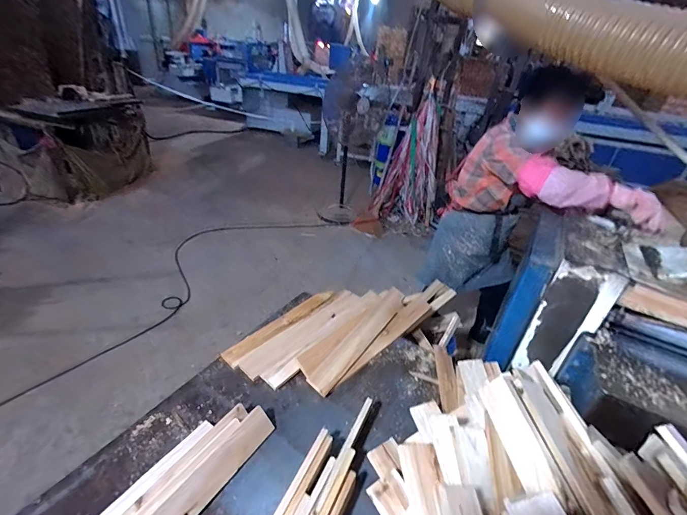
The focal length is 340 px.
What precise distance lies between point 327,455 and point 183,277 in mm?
2182

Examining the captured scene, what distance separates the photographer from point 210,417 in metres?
0.841

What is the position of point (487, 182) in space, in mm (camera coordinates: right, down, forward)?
(534, -276, 1264)

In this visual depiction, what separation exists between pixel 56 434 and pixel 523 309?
1842 mm

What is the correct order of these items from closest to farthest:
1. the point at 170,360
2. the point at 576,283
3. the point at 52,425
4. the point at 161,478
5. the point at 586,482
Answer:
the point at 586,482, the point at 161,478, the point at 576,283, the point at 52,425, the point at 170,360

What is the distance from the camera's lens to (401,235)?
2.951 m

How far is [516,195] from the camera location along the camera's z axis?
4.231 ft

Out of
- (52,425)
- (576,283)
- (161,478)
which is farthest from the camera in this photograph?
(52,425)

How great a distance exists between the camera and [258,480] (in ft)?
2.375

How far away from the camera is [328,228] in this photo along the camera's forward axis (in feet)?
9.495

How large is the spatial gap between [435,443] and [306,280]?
1808 millimetres

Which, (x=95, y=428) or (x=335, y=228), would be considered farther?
(x=335, y=228)

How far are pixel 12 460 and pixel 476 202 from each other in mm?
2056

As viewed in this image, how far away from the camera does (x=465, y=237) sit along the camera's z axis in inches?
56.39

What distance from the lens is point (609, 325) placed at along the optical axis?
0.853 meters

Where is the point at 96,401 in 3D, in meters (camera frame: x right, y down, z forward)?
(-1.110, 0.650, 1.529)

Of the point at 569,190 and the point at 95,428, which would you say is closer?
the point at 569,190

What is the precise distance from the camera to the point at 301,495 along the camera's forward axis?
0.649 m

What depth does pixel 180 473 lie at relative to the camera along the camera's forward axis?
67.4 centimetres

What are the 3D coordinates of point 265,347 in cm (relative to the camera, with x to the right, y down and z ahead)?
(-23.5, 27.0, 102.1)

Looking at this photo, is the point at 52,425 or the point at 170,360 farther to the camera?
the point at 170,360

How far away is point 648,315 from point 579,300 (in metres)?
0.134

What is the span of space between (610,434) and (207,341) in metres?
1.727
